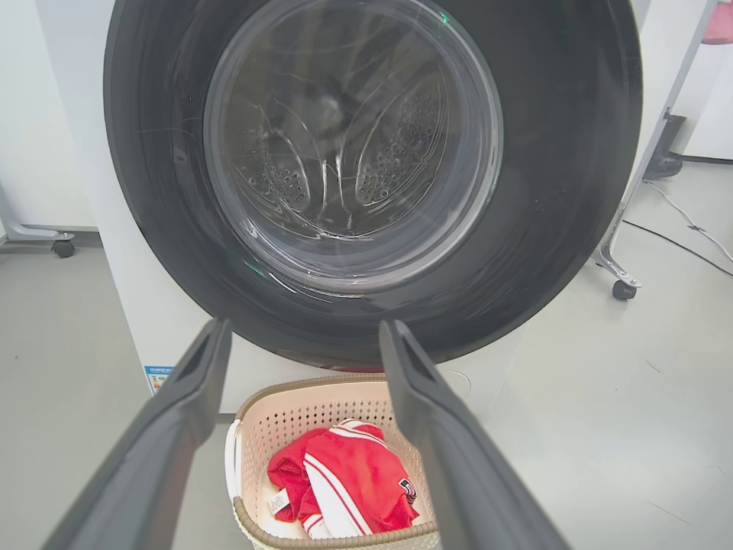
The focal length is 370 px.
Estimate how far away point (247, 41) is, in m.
0.357
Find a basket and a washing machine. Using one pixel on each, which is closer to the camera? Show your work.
Basket: pixel (293, 407), depth ≈ 55.4 cm
Washing machine: pixel (354, 157), depth ≈ 44.7 cm
Compare the depths: 44.7 < 55.4
Answer: washing machine
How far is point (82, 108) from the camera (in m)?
0.378
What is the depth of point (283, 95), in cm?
40.6
